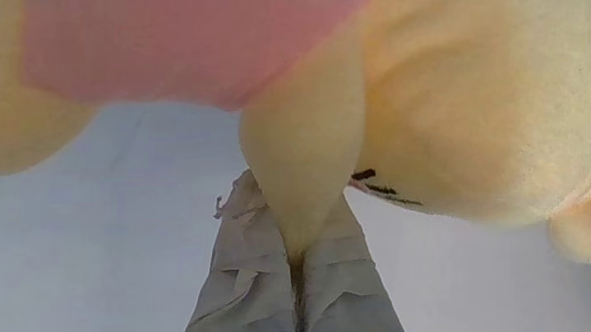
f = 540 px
Ranking the point at (77, 260) and the point at (422, 300) by depth, the farther comes out as the point at (422, 300).
Ranking the point at (588, 329) and the point at (205, 176) by depth, the farther comes out as the point at (588, 329).
The photo places the point at (154, 320) at a depth of 0.205 meters.
In camera coordinates, the point at (173, 244) has a depth of 0.211 meters.
